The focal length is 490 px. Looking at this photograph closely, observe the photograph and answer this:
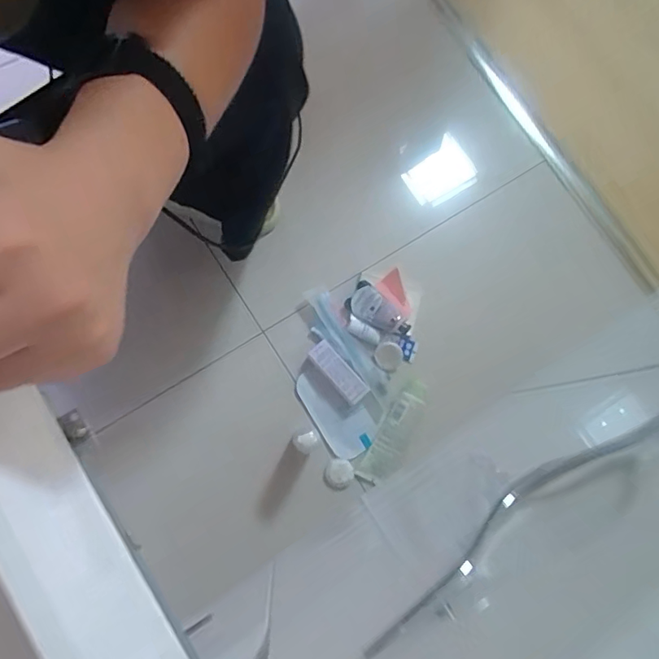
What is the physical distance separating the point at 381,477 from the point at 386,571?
0.122 meters

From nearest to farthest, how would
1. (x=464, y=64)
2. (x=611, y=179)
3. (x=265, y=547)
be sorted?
(x=265, y=547) → (x=611, y=179) → (x=464, y=64)

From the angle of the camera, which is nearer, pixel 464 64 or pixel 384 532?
pixel 384 532

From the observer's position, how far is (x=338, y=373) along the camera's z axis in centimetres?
70.0

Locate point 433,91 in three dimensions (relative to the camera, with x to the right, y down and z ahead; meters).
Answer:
(0.213, -0.487, 1.016)

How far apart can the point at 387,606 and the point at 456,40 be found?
966 millimetres

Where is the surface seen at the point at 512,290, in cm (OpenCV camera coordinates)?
(40.8, -8.4, 109.3)

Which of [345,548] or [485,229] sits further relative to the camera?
[485,229]

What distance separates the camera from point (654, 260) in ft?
2.553

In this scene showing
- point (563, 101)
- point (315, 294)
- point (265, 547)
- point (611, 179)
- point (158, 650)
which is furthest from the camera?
point (563, 101)

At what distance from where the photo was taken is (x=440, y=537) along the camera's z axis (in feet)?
2.209

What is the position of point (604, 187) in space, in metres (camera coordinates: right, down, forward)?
(0.486, -0.250, 0.868)

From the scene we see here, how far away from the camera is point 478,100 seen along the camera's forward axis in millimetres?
944

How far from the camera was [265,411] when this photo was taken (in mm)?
717

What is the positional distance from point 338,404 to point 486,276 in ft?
1.994

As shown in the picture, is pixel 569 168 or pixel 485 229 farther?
pixel 485 229

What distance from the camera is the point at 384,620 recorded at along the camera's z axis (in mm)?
625

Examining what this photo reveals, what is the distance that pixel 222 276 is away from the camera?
2.443ft

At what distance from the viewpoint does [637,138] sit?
73.1 cm

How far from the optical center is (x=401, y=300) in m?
0.738

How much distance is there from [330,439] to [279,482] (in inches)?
3.67

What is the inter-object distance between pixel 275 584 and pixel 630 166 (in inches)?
31.39

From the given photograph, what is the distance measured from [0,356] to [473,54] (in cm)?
97.1
